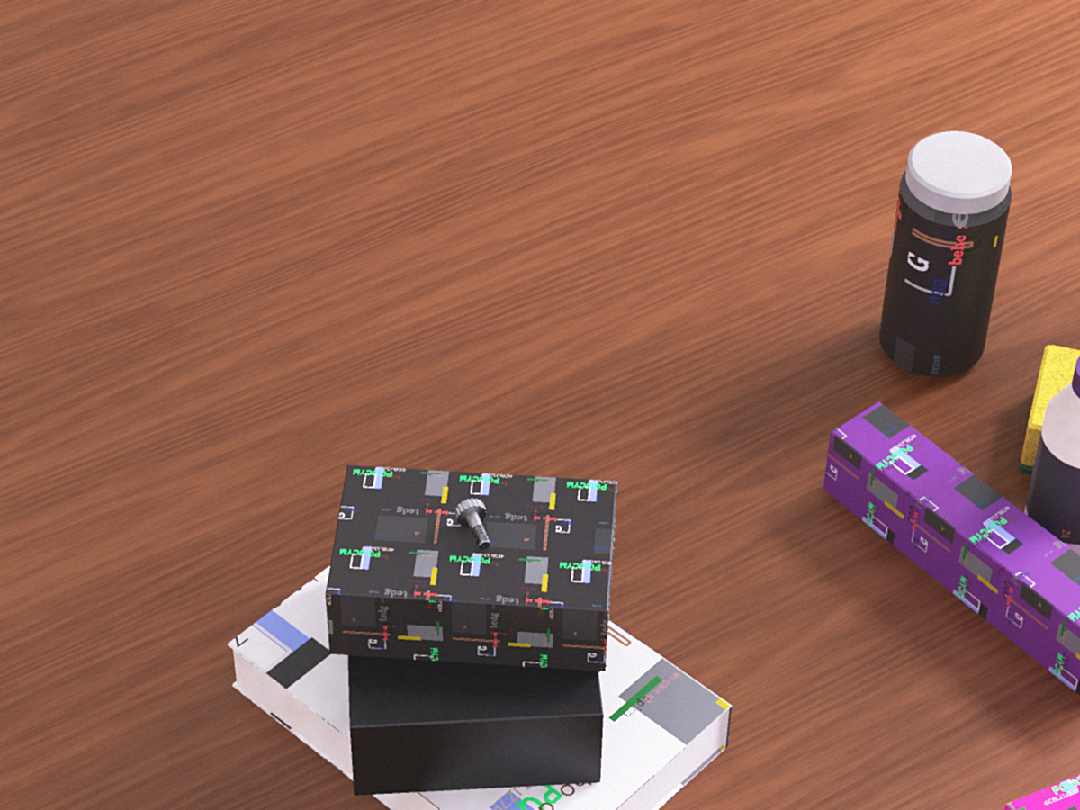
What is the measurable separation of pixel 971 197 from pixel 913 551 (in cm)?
19.1

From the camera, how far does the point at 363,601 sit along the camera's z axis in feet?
3.998

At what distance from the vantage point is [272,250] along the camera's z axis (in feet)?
5.181

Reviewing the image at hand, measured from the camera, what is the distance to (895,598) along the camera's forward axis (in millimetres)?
1391

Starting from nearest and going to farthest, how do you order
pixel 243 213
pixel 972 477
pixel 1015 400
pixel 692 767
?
pixel 692 767
pixel 972 477
pixel 1015 400
pixel 243 213

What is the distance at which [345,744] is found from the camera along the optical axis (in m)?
1.291

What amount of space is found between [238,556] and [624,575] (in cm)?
20.6

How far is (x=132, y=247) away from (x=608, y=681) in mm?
453

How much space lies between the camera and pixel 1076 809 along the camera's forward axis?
1.228 meters

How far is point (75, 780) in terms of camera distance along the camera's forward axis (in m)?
1.302

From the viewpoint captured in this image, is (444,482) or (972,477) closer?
(444,482)

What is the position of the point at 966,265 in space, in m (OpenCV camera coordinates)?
(0.233, -0.076, 1.442)

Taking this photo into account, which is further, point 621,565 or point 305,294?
point 305,294

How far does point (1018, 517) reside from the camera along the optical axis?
1.371 meters

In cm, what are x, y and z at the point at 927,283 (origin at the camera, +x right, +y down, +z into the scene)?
(21.3, -6.7, 145.5)

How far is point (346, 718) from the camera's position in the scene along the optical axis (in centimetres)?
128.9

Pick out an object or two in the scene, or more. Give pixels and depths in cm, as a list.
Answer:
- jar [945,253]: 143.5 cm
- bolt [473,519]: 123.6 cm

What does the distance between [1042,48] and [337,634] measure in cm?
73.2
